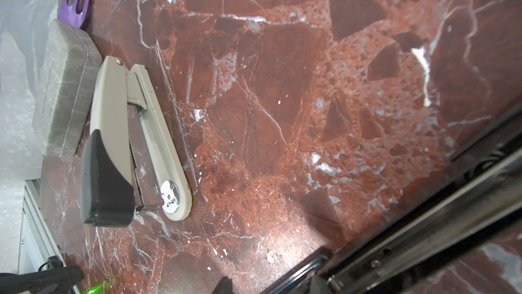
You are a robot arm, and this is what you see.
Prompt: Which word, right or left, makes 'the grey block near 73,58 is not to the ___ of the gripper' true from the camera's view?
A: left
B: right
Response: B

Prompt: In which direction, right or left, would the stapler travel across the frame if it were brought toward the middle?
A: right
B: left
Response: A

